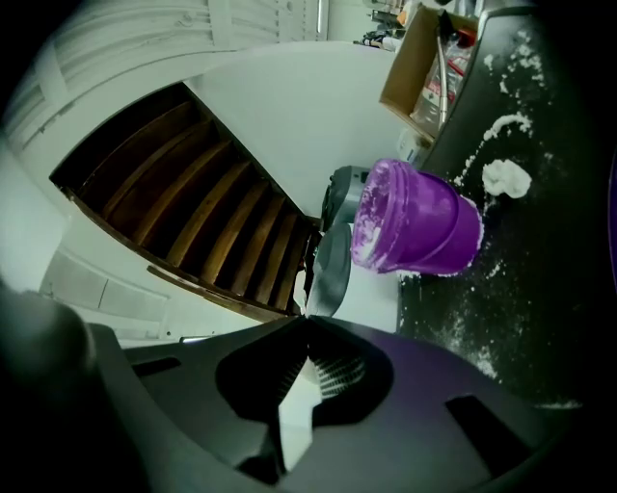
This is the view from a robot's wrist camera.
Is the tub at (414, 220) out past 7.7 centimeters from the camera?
Yep.

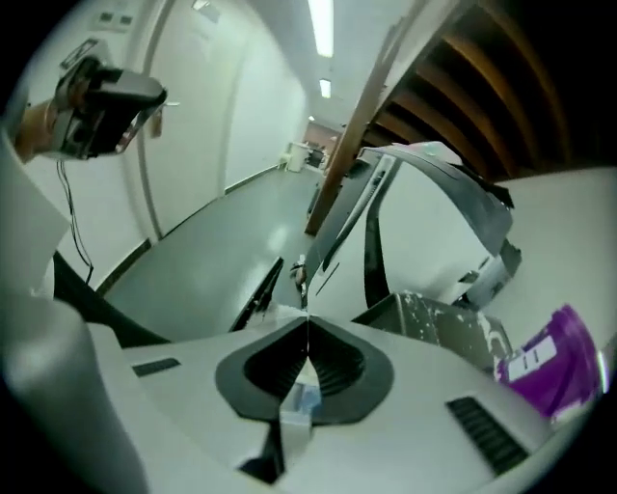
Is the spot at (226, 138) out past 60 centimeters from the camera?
Yep.

